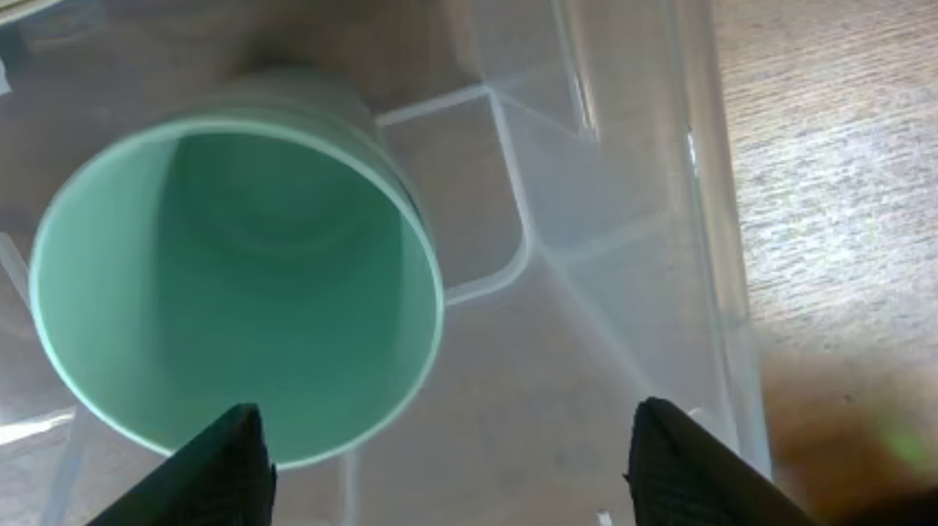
Forward distance along the gripper's pointing direction, fingertips to the cup at (x=259, y=167)?
Answer: 14.5 cm
quick check: the cup at (x=259, y=167) left or right of the tool tip
Answer: Left
